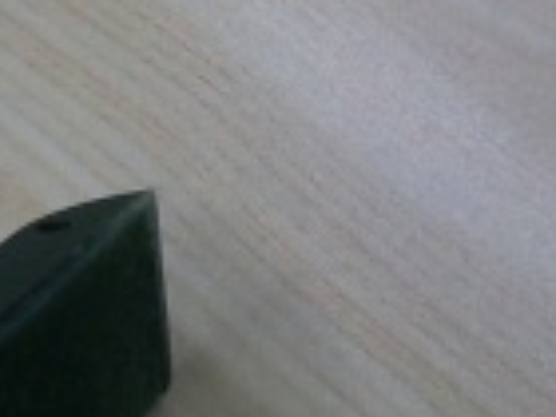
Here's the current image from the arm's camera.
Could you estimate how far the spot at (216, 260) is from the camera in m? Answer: The distance from the camera to the spot at (216, 260) comes out to 0.110m.
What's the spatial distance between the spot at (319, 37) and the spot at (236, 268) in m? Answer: Measured point to point, the spot at (319, 37) and the spot at (236, 268) are 0.035m apart.
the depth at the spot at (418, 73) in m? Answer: By my estimate, the spot at (418, 73) is 0.115m from the camera.
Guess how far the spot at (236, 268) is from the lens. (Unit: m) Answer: Seen from the camera, the spot at (236, 268) lies at a depth of 0.109m.
